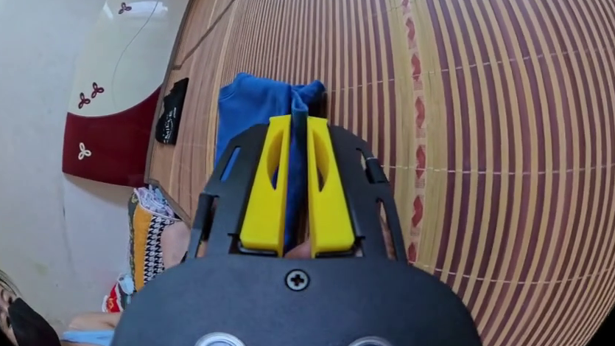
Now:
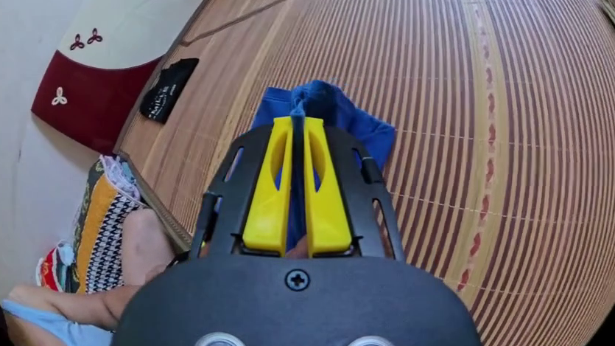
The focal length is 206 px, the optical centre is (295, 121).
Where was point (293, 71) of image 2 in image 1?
[242, 65]
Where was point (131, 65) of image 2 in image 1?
[138, 101]
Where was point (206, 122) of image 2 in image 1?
[198, 132]
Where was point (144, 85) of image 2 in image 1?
[154, 115]
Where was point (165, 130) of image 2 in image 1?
[176, 150]
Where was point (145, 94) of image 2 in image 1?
[156, 123]
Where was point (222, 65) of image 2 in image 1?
[201, 78]
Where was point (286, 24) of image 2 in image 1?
[235, 23]
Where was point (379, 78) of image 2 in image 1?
[301, 46]
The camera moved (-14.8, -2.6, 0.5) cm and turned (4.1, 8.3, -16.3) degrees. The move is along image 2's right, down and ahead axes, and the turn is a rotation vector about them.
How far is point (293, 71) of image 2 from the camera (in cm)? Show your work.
In image 1: (242, 65)
Lens distortion: small
With the camera's turn undone = (242, 65) rotated by (-4.1, -8.3, 16.3) degrees = (227, 61)
Shift in x = 227 - 293 = -66 px
Pixels from centre = 227 - 295 = -68 px
Depth = (focal length · move right - pixels from centre · move ahead) / shift = (206 · (-14.8) - (-68) · 0.5) / (-66) = (-3048.8 - (-34)) / (-66) = -3014.8 / (-66) = 45.7 cm
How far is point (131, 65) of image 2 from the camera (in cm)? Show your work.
In image 1: (138, 101)
Lens distortion: too large to triangulate
Depth ≈ 96.7 cm
